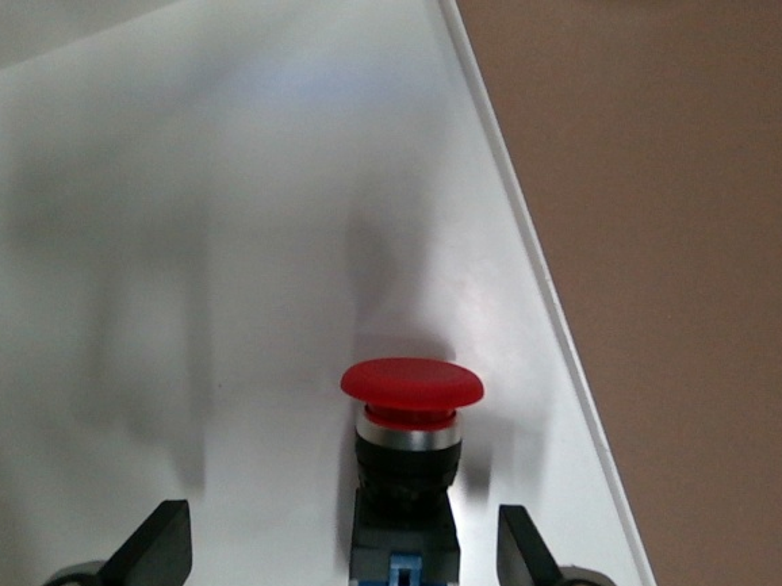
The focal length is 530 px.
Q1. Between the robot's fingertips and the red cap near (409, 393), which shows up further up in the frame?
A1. the red cap near (409, 393)

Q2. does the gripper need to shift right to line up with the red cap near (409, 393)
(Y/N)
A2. Y

